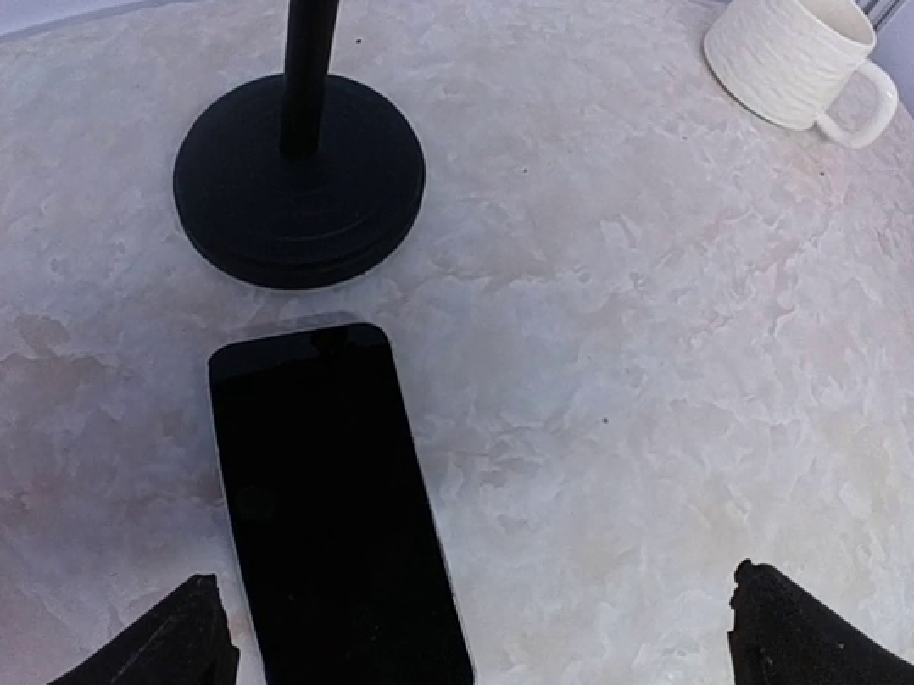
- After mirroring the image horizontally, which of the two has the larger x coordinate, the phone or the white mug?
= the phone
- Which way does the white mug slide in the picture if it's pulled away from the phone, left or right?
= right
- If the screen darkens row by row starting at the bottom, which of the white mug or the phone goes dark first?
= the phone
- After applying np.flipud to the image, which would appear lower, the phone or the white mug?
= the white mug
